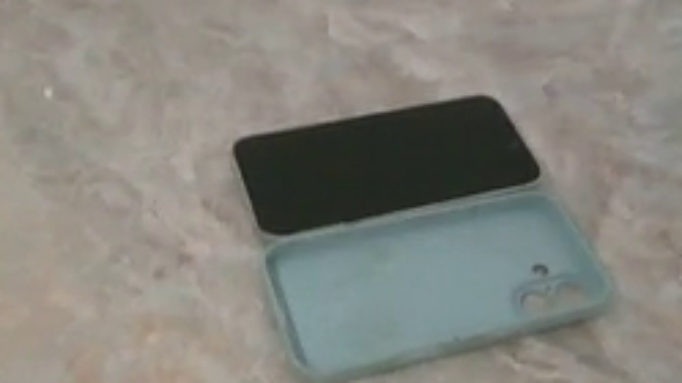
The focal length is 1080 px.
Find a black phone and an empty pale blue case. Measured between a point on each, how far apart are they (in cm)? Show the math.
Black phone: pixel (384, 165), depth ≈ 53.3 cm
Empty pale blue case: pixel (434, 283), depth ≈ 49.0 cm
Difference in the image plane ≈ 5.5 cm
Depth difference = 53.3 - 49.0 = 4.3 cm
Distance = sqrt(difference in the image plane^2 + depth difference^2) = sqrt(5.5^2 + 4.3^2) = 7.0 cm
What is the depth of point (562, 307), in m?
0.477
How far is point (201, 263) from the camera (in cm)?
48.4
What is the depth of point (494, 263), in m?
0.503
